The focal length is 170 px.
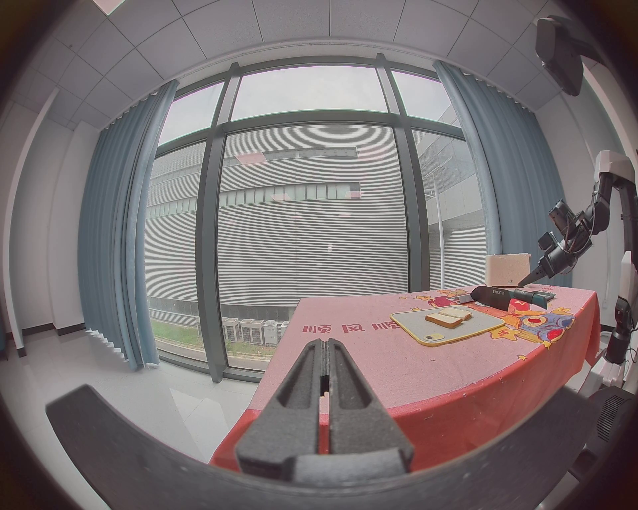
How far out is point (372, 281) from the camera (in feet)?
3.835

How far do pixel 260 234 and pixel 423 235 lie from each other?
1103 millimetres

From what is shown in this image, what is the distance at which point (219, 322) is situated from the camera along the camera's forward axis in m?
1.164

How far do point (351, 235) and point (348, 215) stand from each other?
141 millimetres

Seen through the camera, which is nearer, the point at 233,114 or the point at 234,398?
the point at 234,398

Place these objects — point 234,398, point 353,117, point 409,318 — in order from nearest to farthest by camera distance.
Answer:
point 409,318
point 234,398
point 353,117

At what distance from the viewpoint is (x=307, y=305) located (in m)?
0.618

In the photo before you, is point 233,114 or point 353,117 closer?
point 353,117

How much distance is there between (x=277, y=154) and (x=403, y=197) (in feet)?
3.285

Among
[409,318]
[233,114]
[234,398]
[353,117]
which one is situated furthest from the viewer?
[233,114]

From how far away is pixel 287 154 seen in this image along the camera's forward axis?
118.9 centimetres

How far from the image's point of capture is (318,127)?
1182 mm

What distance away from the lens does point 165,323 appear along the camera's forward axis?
1169mm

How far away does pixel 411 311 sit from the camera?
48.0 cm

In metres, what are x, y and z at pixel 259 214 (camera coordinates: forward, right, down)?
(1.193, -0.433, -0.286)

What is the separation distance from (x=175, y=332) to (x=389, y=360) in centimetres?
173.6

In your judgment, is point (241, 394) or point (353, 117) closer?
point (241, 394)

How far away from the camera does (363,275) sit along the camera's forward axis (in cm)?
117.1

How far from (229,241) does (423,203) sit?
4.535 ft

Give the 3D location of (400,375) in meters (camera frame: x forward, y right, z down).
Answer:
(0.206, 0.118, 0.177)

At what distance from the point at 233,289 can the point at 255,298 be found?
18.3 centimetres

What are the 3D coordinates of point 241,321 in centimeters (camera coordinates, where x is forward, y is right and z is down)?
(119.4, -59.1, 51.0)

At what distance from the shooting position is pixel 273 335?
1.187 m
